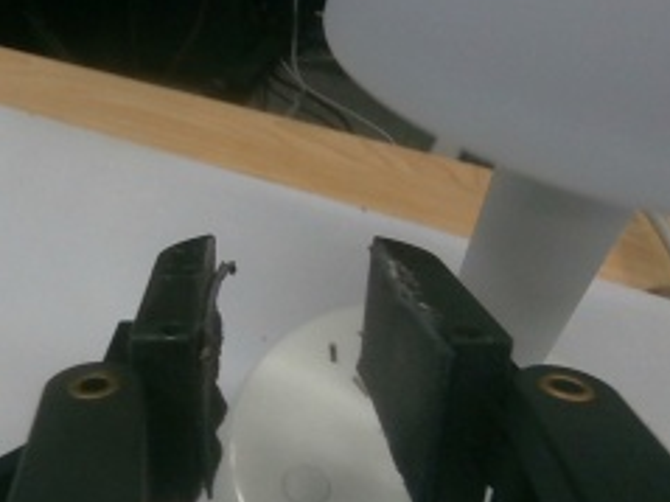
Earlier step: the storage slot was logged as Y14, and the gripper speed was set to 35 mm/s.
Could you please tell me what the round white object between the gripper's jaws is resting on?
It is resting on a white surface.

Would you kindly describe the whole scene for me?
Two dark gripper jaws with worn inner faces reach over a white surface with a wooden edge. A round white object lies beneath them, and a large pale object with a rounded top and a thick column stands on the right. The background past the edge is dark, with some thin cables visible.

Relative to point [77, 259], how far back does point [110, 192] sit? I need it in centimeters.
3.7 cm

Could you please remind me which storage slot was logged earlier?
The storage slot was logged as Y14.

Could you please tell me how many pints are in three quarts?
There are six pints in three quarts.

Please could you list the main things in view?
Gripper jaws, round white object, large pale object with a column, white surface, wooden edge, cables

